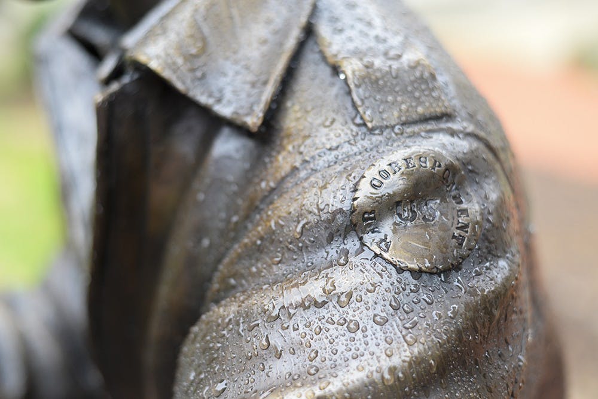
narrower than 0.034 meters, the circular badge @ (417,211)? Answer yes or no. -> no
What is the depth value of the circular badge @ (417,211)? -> roughly 45.8 centimeters
